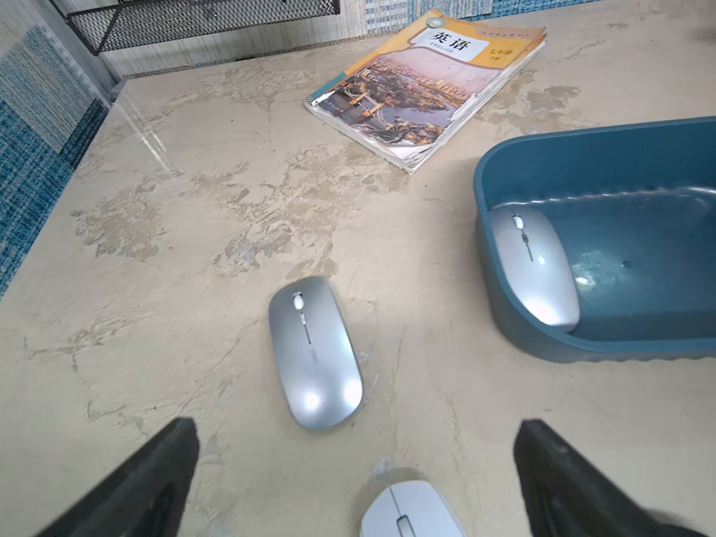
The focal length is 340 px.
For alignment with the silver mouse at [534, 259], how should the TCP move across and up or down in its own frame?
128 mm to the right / 34 mm down.
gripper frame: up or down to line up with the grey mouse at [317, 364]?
Down.
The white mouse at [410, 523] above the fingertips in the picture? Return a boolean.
False.
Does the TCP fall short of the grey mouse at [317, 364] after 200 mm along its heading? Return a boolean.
False
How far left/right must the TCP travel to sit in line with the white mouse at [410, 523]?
28 mm to the right.
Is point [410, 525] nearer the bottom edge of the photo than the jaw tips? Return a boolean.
True.
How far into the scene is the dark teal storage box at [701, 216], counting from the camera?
275 mm.
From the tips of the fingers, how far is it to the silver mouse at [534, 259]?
202 mm.
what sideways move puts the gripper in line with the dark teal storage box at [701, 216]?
280 mm to the right.
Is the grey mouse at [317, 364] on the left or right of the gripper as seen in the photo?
Left.
